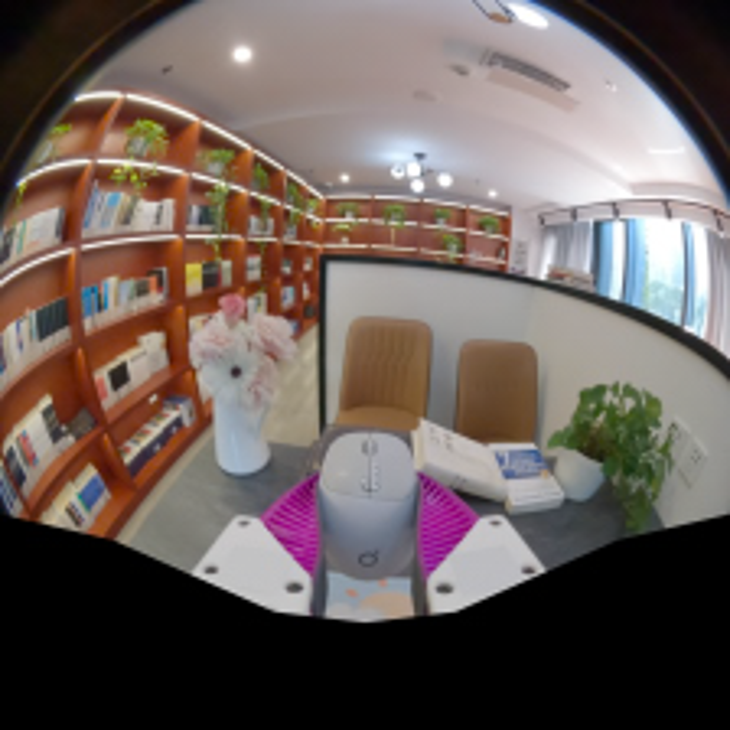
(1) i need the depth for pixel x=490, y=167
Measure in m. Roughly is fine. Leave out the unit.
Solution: 2.3
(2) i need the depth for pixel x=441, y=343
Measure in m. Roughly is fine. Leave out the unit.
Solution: 1.5
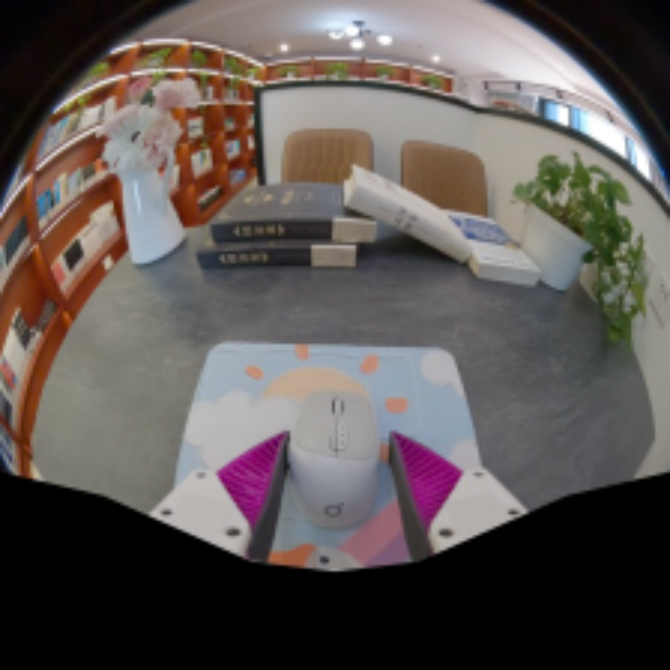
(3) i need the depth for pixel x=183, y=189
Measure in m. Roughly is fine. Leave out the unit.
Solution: 1.8
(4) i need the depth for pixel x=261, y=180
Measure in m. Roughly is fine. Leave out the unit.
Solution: 1.2
